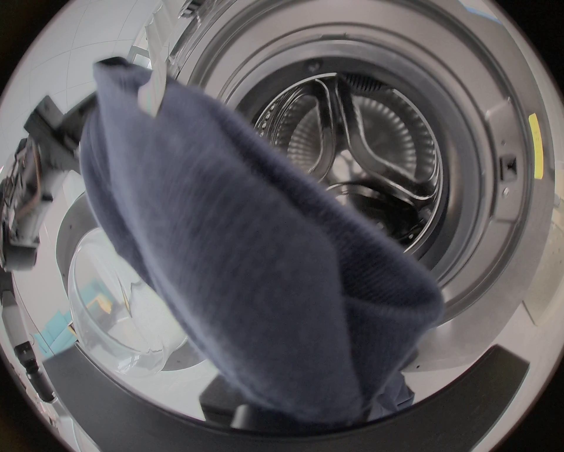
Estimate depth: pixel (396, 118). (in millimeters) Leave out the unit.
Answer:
271
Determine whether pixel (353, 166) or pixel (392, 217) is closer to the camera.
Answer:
pixel (392, 217)
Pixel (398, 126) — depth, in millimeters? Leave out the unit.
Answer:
277
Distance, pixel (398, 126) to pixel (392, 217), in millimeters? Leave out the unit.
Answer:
239
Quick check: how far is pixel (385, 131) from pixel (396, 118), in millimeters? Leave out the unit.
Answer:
45
